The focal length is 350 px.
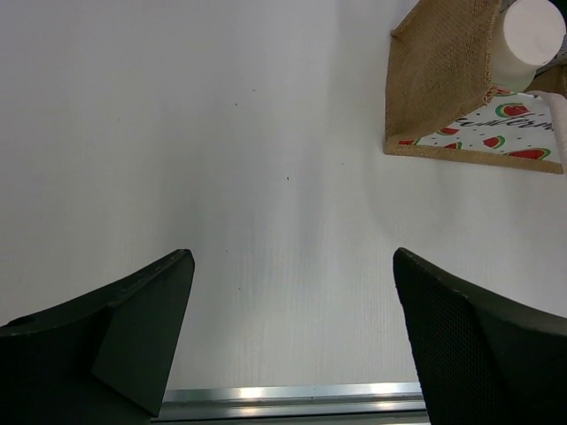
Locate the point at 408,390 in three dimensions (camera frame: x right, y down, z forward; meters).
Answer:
(0.127, 0.186, 0.360)

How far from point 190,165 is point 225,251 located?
0.094 m

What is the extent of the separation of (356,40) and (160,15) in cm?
20.8

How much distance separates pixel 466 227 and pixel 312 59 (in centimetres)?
25.0

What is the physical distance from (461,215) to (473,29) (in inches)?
7.98

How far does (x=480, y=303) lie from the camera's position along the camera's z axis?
87 mm

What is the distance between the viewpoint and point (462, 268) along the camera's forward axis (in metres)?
0.377

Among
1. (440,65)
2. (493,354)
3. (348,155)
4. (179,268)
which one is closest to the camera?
(493,354)

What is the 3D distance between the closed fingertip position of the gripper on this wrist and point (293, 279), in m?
0.209

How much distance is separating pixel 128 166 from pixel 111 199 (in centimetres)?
3.7

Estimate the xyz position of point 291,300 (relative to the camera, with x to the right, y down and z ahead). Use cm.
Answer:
(0.3, 8.9, 35.1)

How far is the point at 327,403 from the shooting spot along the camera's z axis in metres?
0.348

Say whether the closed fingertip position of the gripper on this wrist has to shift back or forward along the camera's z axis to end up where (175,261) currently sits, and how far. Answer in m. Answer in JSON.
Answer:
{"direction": "back", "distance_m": 0.020}

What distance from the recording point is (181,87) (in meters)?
0.351

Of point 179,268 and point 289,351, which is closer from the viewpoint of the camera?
point 179,268

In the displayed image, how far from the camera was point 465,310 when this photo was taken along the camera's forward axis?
8.6 centimetres

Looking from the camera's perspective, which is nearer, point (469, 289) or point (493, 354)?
point (493, 354)

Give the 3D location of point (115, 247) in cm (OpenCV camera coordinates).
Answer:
(-16.7, 3.3, 33.3)

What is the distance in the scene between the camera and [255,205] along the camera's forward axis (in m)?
0.352

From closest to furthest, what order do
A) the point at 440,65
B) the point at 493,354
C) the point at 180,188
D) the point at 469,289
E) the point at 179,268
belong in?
the point at 493,354 → the point at 469,289 → the point at 179,268 → the point at 440,65 → the point at 180,188

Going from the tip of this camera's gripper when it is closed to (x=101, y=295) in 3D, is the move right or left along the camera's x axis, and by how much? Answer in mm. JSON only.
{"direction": "left", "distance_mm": 52}

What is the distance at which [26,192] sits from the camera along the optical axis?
1.070 ft

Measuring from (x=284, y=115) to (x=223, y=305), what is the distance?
203 mm

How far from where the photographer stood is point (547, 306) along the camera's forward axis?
0.387 m

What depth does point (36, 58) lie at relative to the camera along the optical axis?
0.335 metres

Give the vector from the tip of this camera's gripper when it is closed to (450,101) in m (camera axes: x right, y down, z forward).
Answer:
(0.123, -0.104, 0.113)
